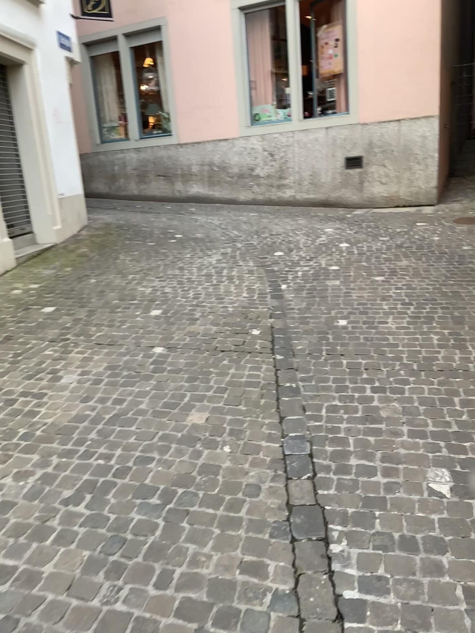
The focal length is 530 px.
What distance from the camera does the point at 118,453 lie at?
8.40 feet

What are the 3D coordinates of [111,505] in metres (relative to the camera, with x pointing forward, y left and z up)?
(2.21, 0.52, -0.78)

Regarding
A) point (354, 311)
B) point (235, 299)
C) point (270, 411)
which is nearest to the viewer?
point (270, 411)

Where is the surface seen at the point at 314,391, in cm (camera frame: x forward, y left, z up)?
(304, -44, -43)

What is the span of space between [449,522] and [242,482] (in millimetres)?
833

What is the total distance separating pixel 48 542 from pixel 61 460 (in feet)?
1.76

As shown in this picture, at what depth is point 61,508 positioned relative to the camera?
87.1 inches

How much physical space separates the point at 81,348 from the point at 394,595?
2.72 metres

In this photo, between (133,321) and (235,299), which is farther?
(235,299)

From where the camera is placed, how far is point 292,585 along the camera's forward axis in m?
1.81

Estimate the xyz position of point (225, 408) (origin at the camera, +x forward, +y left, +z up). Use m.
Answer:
(2.91, 0.07, -0.50)

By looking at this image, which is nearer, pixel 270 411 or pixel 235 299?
pixel 270 411

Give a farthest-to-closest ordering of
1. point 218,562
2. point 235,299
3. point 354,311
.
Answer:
point 235,299 → point 354,311 → point 218,562

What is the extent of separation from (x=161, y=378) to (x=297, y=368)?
2.79ft

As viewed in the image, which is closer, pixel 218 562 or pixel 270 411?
pixel 218 562

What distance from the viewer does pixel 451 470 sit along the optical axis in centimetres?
225

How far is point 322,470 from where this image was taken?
2373mm

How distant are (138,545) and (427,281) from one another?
11.4ft

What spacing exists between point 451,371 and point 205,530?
1763 mm

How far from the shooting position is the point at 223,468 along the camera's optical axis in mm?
2419

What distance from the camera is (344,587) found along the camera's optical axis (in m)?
1.79

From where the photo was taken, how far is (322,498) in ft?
7.23

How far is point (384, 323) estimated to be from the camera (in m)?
3.84
